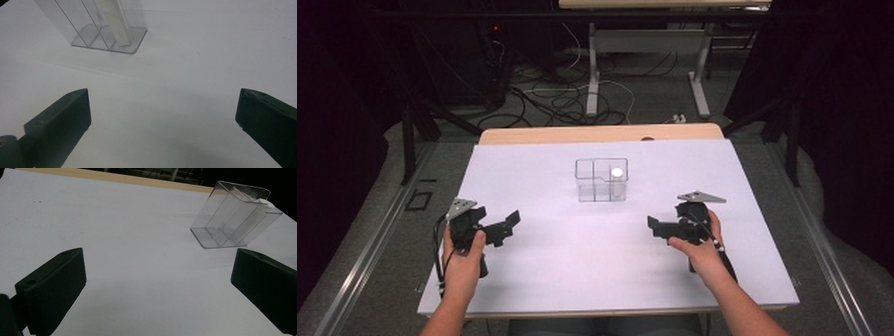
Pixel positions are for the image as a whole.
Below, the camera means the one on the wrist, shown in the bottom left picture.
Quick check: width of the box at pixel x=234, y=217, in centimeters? 16
